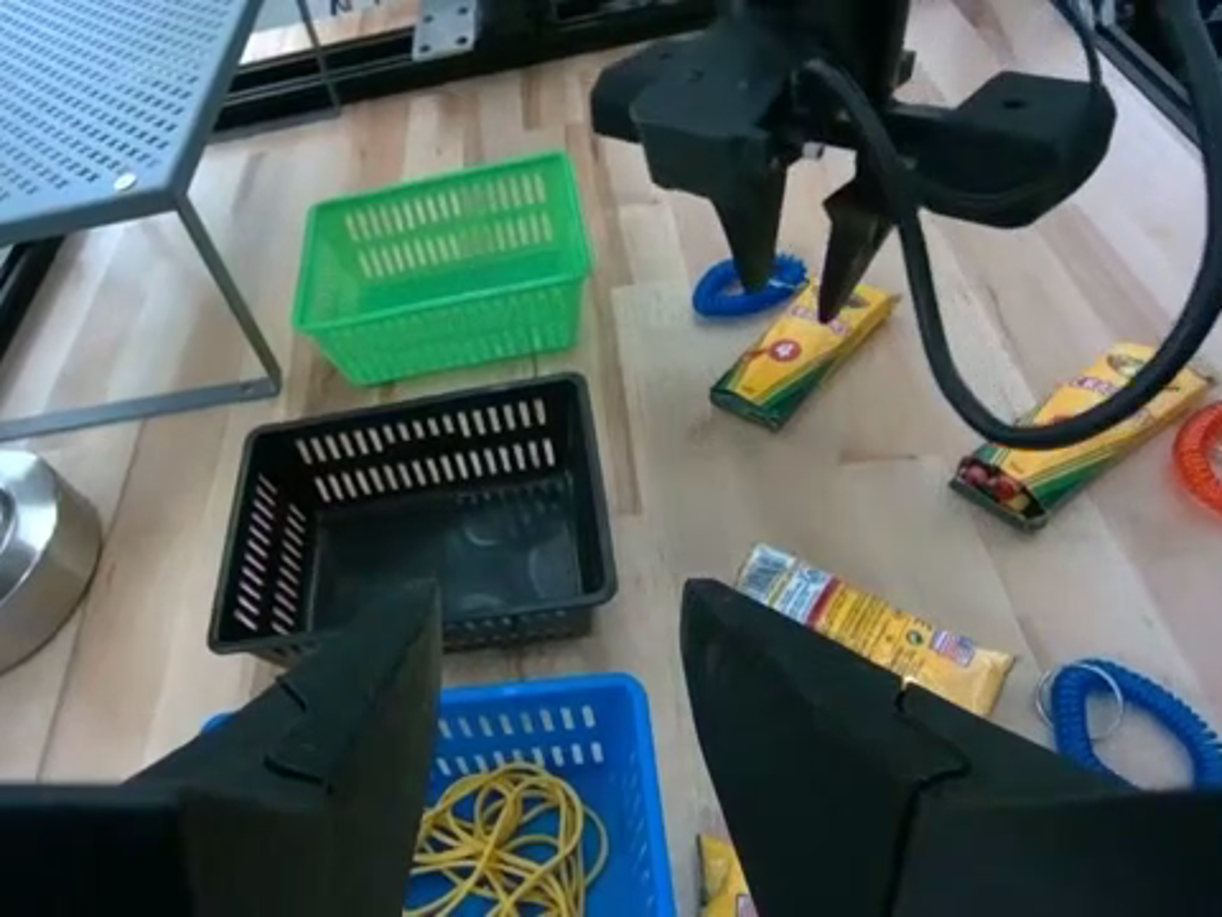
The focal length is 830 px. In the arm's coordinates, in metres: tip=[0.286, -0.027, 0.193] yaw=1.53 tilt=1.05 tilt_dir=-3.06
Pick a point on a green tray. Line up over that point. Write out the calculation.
Green tray: at (446, 258)
Going straight down, the gripper lands at: (644, 881)
Error right in the image ≈ -0.081 m
Error up in the image ≈ 0.355 m
Image right, in the arm's axes = (cos(yaw), sin(yaw)) = (cos(1.53), sin(1.53)) = (0.041, 0.999)
Image up, in the arm's axes = (-sin(yaw), cos(yaw)) = (-0.999, 0.041)
Move = error right * image right + error up * image up = -0.081 * (0.041, 0.999) + 0.355 * (-0.999, 0.041) = (-0.358, -0.066) m
Goal = tip + move = (0.286, -0.027) + (-0.358, -0.066) = (-0.072, -0.093) m
Distance to move = sqrt((-0.358)^2 + (-0.066)^2) = 0.364 m
Lined up before the move (within 0.02 m)? 0.364 >= 0.02, so no
